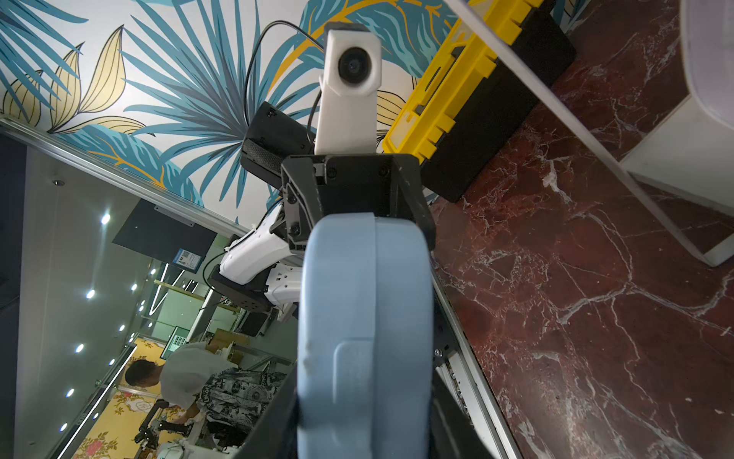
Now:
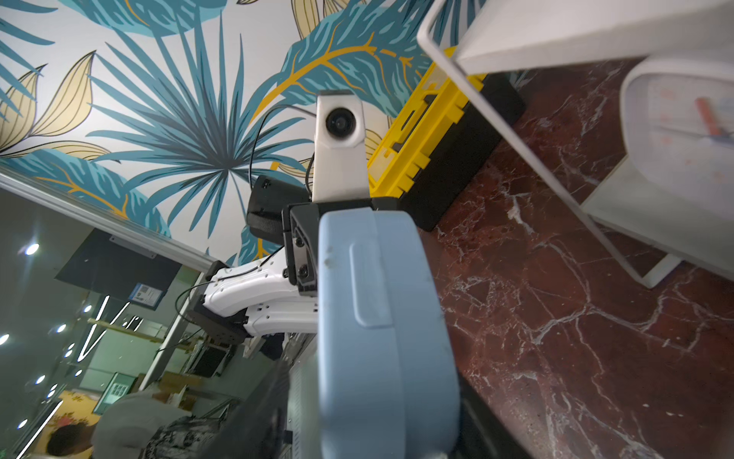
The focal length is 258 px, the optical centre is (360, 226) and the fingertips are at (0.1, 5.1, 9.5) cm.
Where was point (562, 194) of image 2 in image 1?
[604, 157]
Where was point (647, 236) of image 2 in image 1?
[705, 197]
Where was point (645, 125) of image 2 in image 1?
[718, 42]
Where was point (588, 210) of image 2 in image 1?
[628, 167]
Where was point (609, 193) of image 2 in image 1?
[656, 144]
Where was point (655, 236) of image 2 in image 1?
[715, 196]
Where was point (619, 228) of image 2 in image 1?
[668, 187]
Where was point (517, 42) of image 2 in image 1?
out of view
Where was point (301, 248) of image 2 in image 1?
[292, 205]
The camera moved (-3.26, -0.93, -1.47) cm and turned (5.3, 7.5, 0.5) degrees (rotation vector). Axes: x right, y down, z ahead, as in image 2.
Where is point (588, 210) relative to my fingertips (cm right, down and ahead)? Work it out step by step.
Same point in image 1: (628, 167)
Lens distortion: small
Corrected for the turn = (628, 167) rotated by (-5.3, -7.5, -0.5) degrees = (562, 195)
Parallax in x = 562 - 588 = -26 px
Pixels from centre = 562 - 360 = 202 px
Depth = (focal length * move right - pixels from centre * move ahead) / parallax = (258 * (-3.26) - 202 * (-1.47)) / (-26) = (-841.08 - (-296.94)) / (-26) = -544.14 / (-26) = 20.9 cm
Right of the camera ~ 18.5 cm
Down from the camera ~ -1.1 cm
Offset = (right, down, depth) - fingertips = (18.5, -1.1, 20.9) - (0.1, 5.1, 9.5) = (18.4, -6.2, 11.4) cm
Is that point where the fingertips would close? no
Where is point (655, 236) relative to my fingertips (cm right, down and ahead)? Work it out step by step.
Same point in image 1: (715, 196)
Lens distortion: small
Corrected for the turn = (715, 196) rotated by (-5.3, -7.5, -0.5) degrees = (630, 220)
Parallax in x = 630 - 655 = -25 px
Pixels from centre = 630 - 360 = 270 px
Depth = (focal length * move right - pixels from centre * move ahead) / parallax = (258 * (-3.26) - 270 * (-1.47)) / (-25) = (-841.08 - (-396.9)) / (-25) = -444.18 / (-25) = 17.8 cm
Right of the camera = (x - centre x) * depth / focal length = (655 - 360) * 17.8 / 258 = 20.4 cm
Down from the camera = (y - centre y) * depth / focal length = (236 - 226) * 17.8 / 258 = 0.7 cm
Offset = (right, down, depth) - fingertips = (20.4, 0.7, 17.8) - (0.1, 5.1, 9.5) = (20.3, -4.4, 8.3) cm
Is that point where the fingertips would close? no
